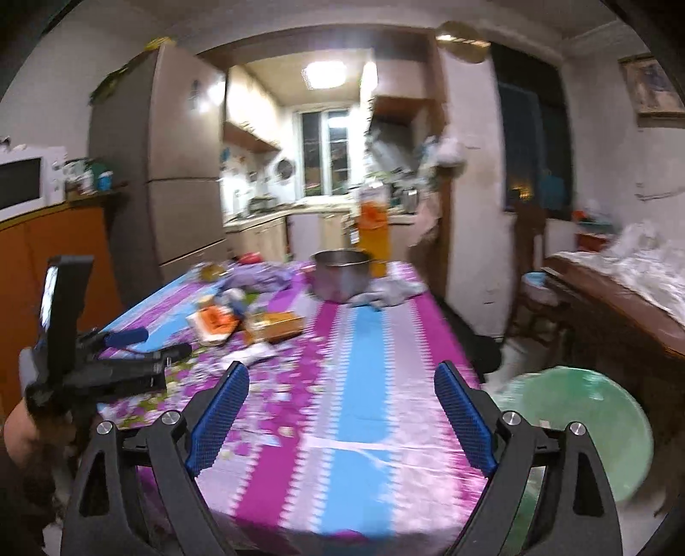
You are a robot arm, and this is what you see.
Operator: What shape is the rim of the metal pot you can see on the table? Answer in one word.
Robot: Round
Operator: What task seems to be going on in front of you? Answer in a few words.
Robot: Possibly clearing a cluttered table
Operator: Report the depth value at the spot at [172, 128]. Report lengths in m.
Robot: 0.805 metres
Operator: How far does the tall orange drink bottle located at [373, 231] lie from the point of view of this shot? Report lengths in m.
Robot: 0.677 metres
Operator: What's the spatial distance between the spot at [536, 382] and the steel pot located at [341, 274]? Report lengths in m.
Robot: 0.423 metres
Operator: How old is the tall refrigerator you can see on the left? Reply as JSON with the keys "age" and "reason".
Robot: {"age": null, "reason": "I can't tell the refrigerator's age from a photo"}
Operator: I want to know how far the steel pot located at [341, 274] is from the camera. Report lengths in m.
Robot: 0.551 metres
